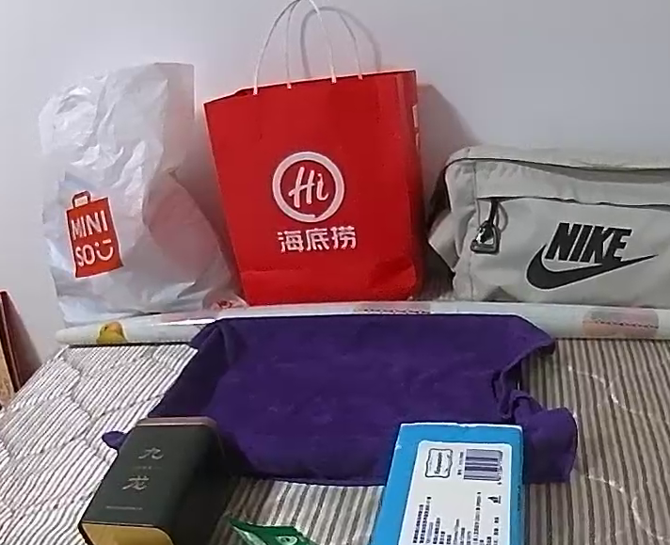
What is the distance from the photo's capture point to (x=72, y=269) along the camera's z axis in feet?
2.362

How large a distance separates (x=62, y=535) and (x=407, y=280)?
0.472 m

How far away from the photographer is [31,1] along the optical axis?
76.5 centimetres

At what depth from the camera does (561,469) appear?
394mm

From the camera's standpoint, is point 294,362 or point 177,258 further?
point 177,258

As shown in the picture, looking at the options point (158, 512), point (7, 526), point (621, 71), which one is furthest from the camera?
point (621, 71)

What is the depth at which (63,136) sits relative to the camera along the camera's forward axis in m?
0.680

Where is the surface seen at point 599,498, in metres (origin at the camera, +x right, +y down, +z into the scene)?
(0.197, 0.165, 0.376)

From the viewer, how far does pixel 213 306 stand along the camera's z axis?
740mm

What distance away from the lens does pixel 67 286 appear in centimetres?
73.9

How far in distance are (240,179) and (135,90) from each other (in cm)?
17.7

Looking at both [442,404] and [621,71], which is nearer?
[442,404]

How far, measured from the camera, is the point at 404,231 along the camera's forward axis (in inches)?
26.50

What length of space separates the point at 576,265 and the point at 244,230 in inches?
15.54

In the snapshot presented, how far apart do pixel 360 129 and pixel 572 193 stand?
242mm

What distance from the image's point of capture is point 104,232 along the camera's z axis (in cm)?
68.2

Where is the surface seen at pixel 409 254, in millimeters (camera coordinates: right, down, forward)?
(88, -22, 684)

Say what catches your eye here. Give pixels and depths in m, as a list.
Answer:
- blue pack [452, 530]: 0.306 m
- towel [353, 389]: 0.553 m
